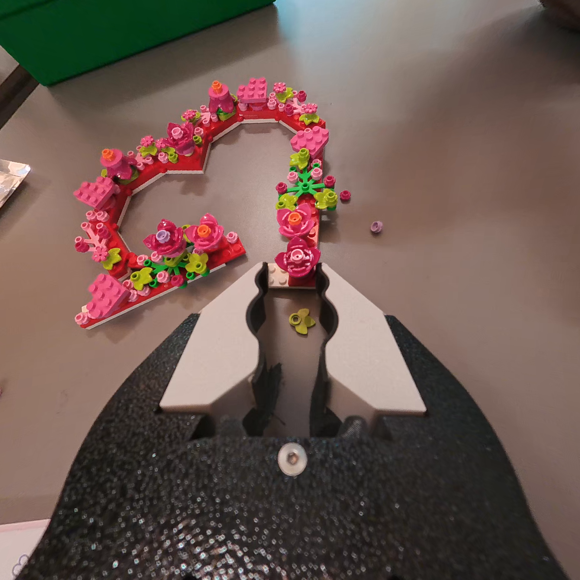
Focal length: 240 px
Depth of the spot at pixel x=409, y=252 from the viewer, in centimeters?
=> It's about 15.9 cm away.
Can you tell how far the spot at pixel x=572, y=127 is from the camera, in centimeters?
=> Around 18.1 cm.
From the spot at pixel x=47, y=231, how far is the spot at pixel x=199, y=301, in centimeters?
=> Roughly 14.3 cm.
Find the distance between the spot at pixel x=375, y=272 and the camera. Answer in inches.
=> 6.1 in, roughly.
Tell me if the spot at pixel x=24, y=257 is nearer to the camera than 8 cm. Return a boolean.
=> False
